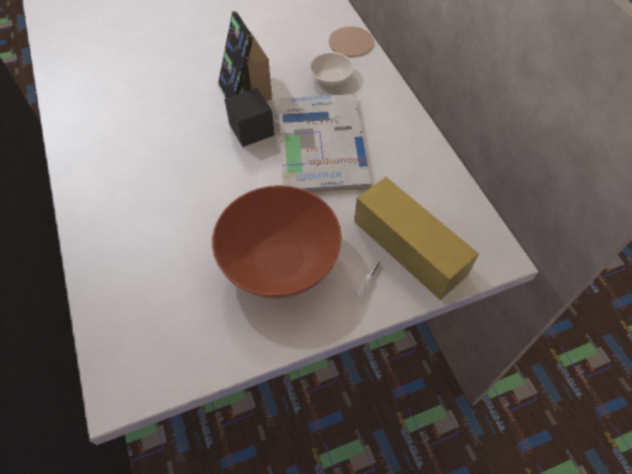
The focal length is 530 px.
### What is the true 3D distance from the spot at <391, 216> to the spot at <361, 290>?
121 mm

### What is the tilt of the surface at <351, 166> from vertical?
90 degrees

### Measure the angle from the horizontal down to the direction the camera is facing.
58 degrees

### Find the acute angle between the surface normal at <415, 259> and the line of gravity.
89 degrees

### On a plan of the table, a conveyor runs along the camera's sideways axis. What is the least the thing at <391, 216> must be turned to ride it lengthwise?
49 degrees

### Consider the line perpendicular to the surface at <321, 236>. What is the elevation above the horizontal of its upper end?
45 degrees

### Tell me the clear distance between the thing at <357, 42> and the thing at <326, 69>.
35 mm

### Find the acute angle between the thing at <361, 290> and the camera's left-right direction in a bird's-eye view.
59 degrees

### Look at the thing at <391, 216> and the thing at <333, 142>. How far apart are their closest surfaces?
32 mm

